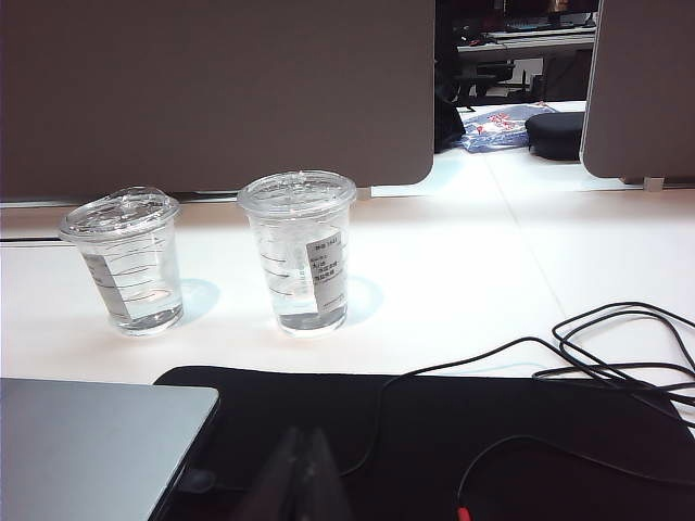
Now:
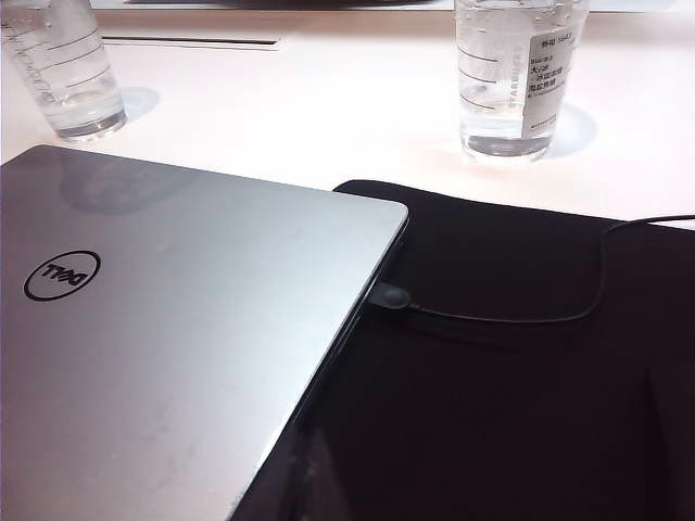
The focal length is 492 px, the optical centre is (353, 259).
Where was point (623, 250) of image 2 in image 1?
[394, 402]
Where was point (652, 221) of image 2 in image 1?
[418, 373]
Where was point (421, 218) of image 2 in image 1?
[236, 397]
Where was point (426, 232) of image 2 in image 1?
[238, 410]
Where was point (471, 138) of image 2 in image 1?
[283, 316]
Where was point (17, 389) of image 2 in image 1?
out of view
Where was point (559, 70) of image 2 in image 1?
[335, 263]
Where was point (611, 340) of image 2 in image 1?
[380, 485]
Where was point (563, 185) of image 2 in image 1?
[356, 348]
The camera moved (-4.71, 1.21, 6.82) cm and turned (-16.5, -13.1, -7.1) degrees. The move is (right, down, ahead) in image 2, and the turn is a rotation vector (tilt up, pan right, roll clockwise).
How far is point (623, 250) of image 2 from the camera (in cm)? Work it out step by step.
In image 1: (394, 402)
Lens distortion: small
Without the rotation = (394, 402) rotated by (16.5, 13.1, 7.1) degrees = (498, 270)
Parallax in x = 498 - 623 = -125 px
Pixels from centre = 498 - 353 = 145 px
Depth = (focal length × move right - pixels from centre × move ahead) / parallax = (492 × (-4.71) - 145 × 6.82) / (-125) = (-2317.32 - 988.9) / (-125) = -3306.22 / (-125) = 26.4 cm
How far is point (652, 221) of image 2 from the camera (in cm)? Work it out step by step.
In image 1: (418, 373)
Lens distortion: small
Without the rotation = (418, 373) rotated by (16.5, 13.1, 7.1) degrees = (529, 246)
Parallax in x = 529 - 652 = -123 px
Pixels from centre = 529 - 353 = 176 px
Depth = (focal length × move right - pixels from centre × move ahead) / parallax = (492 × (-4.71) - 176 × 6.82) / (-123) = (-2317.32 - 1200.32) / (-123) = -3517.64 / (-123) = 28.6 cm
